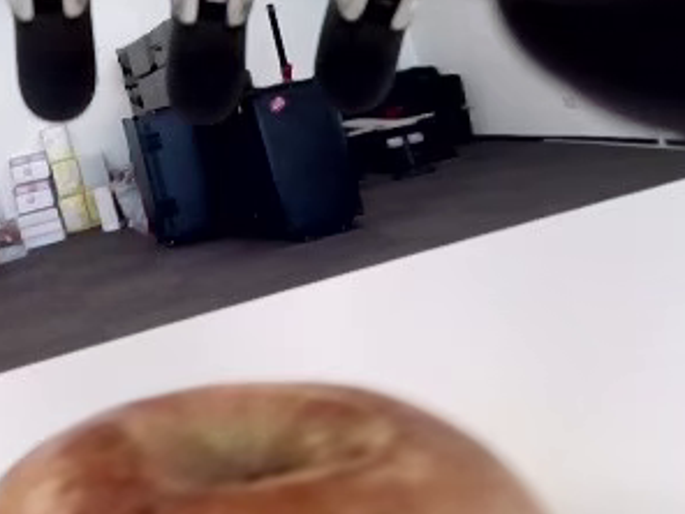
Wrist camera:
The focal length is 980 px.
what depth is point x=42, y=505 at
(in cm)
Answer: 10.2 cm
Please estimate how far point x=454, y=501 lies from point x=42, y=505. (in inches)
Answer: 1.8 in
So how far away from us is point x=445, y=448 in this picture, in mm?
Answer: 114 mm
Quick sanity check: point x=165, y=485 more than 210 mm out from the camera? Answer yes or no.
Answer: no
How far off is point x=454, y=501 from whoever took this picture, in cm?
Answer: 10.2 cm
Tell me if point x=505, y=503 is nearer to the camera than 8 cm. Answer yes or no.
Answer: no
